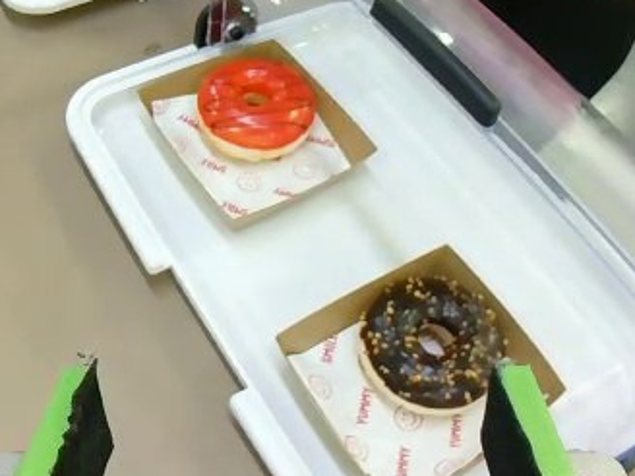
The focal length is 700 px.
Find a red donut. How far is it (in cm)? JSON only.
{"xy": [256, 105], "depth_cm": 52.4}
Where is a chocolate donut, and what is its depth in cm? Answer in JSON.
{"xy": [432, 343], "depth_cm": 42.8}
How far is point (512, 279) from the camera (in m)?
0.496
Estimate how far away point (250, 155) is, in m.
0.514
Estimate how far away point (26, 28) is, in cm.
60.9
